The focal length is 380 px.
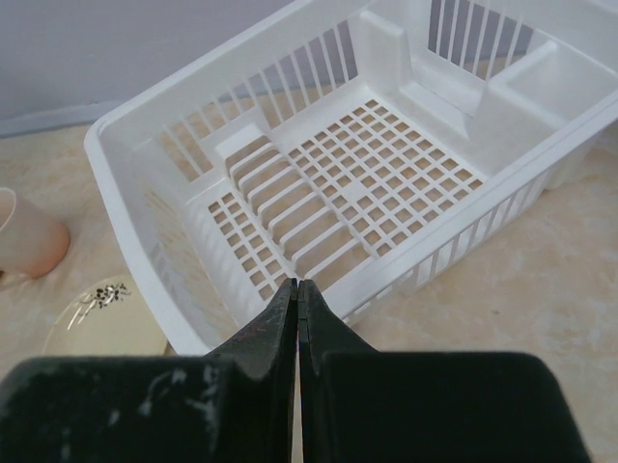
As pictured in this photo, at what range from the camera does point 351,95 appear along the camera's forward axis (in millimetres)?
486

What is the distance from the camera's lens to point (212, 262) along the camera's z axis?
41.0cm

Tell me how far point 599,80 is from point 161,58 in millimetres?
552

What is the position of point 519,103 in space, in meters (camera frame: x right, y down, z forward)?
(0.175, -0.109, 0.310)

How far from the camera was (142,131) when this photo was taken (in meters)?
0.387

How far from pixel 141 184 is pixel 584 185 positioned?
1.449ft

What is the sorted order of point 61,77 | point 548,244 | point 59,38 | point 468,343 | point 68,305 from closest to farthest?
point 468,343
point 548,244
point 68,305
point 59,38
point 61,77

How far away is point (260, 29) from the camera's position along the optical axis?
0.386 m

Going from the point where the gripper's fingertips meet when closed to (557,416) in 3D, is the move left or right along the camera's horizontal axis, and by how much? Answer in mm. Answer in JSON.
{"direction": "right", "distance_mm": 25}

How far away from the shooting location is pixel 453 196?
0.388 m

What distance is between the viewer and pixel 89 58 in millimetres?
581

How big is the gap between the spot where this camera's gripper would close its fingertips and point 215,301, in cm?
22.6

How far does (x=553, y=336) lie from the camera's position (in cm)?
31.1

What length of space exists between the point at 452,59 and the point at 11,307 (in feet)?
2.129

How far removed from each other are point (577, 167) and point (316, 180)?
25.9 cm

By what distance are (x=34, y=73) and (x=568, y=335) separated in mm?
811

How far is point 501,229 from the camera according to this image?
1.139 feet

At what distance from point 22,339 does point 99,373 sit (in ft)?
1.737

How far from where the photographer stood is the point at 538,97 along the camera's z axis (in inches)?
13.71

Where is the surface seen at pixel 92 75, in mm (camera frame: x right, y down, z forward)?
(-353, -259, 609)

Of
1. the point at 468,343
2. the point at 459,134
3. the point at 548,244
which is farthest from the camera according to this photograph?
the point at 459,134

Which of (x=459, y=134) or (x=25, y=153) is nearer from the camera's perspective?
(x=459, y=134)

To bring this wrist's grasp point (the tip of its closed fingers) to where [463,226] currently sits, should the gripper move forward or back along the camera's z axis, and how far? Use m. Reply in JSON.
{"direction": "forward", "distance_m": 0.075}

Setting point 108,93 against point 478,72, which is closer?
point 478,72

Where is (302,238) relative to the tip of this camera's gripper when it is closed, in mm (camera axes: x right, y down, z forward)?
(-3, -16, 254)

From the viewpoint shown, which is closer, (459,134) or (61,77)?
(459,134)

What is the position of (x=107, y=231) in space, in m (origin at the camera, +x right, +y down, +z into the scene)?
(-0.266, -0.004, 0.497)
